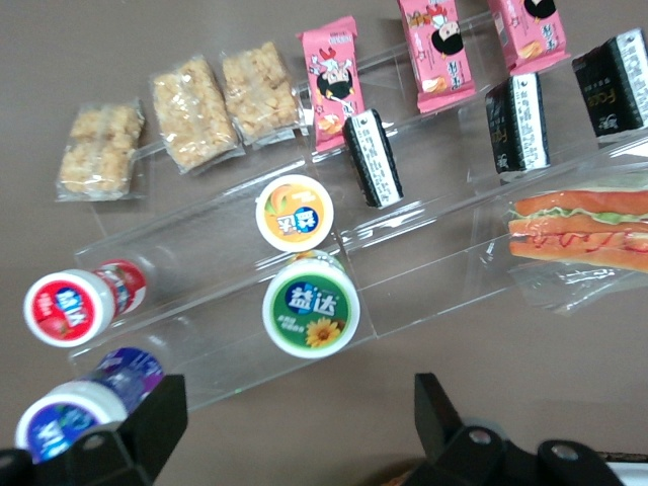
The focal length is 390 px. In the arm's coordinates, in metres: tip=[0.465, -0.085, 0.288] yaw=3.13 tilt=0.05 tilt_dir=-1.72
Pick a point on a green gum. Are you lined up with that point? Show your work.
Green gum: at (311, 305)
Where the gripper would land: (311, 329)
Error right in the image ≈ 0.000 m
Error up in the image ≈ 0.014 m
Image right, in the arm's axes = (cos(yaw), sin(yaw)) = (cos(3.13), sin(3.13)) = (-1.000, 0.012)
Image up, in the arm's axes = (-sin(yaw), cos(yaw)) = (-0.012, -1.000)
Move = error right * image right + error up * image up = 0.000 * (-1.000, 0.012) + 0.014 * (-0.012, -1.000) = (0.000, -0.014) m
Target = tip + move = (0.465, -0.085) + (0.000, -0.014) = (0.465, -0.099) m
Distance to move = sqrt(0.000^2 + (-0.014)^2) = 0.014 m
Lined up (within 0.02 m)? 0.014 < 0.02, so yes
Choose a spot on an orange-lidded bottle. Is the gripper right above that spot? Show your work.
Orange-lidded bottle: at (295, 213)
Where the gripper would land: (311, 329)
Error right in the image ≈ -0.013 m
Error up in the image ≈ 0.065 m
Image right, in the arm's axes = (cos(yaw), sin(yaw)) = (cos(3.13), sin(3.13)) = (-1.000, 0.012)
Image up, in the arm's axes = (-sin(yaw), cos(yaw)) = (-0.012, -1.000)
Move = error right * image right + error up * image up = -0.013 * (-1.000, 0.012) + 0.065 * (-0.012, -1.000) = (0.012, -0.065) m
Target = tip + move = (0.465, -0.085) + (0.012, -0.065) = (0.477, -0.150) m
Distance to move = sqrt(0.012^2 + (-0.065)^2) = 0.066 m
Lined up (within 0.02 m)? 0.066 >= 0.02, so no
